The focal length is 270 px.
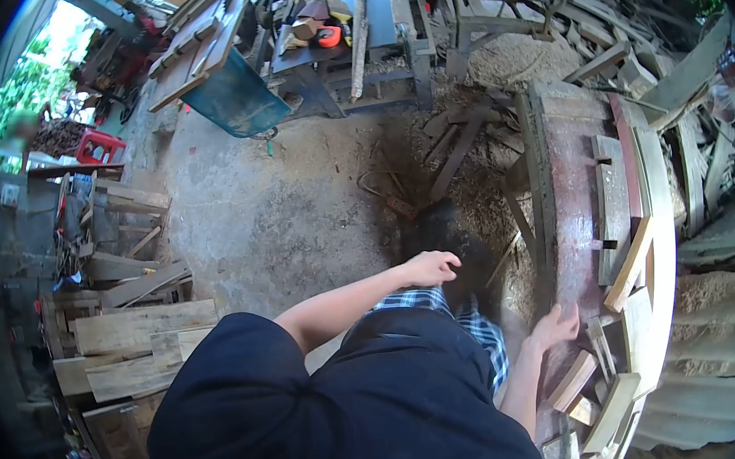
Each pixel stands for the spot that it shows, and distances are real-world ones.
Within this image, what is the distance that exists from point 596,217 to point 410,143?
0.953m

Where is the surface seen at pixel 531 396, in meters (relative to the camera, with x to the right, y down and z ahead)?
(0.276, 0.283, 0.335)

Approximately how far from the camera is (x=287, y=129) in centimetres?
146.9

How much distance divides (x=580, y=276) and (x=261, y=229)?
1507mm

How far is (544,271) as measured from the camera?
2.134 ft

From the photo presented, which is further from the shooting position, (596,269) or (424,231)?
(424,231)

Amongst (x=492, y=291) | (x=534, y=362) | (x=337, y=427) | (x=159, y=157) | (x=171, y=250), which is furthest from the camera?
(x=159, y=157)

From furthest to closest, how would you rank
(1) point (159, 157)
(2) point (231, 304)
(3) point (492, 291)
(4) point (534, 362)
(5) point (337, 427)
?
(1) point (159, 157), (2) point (231, 304), (3) point (492, 291), (4) point (534, 362), (5) point (337, 427)

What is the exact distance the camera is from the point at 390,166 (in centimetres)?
133.0

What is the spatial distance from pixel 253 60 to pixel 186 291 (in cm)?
160.6

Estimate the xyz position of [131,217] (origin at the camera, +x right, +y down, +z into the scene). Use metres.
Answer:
(-1.985, -0.121, 1.651)

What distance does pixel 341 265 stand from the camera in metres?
1.357

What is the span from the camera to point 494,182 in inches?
45.81

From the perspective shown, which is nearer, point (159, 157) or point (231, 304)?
point (231, 304)

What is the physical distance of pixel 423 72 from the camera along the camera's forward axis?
100.6 centimetres

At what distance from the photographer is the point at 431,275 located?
1.508ft

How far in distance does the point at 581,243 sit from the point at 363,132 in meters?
1.137

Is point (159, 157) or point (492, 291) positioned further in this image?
point (159, 157)

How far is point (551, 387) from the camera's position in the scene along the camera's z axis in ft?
1.772

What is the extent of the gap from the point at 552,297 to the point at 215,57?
4.128ft

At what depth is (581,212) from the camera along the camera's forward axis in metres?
0.577

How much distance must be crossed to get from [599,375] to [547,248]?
41.9 centimetres

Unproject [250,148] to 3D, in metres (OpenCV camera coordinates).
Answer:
(-0.753, -0.526, 1.587)
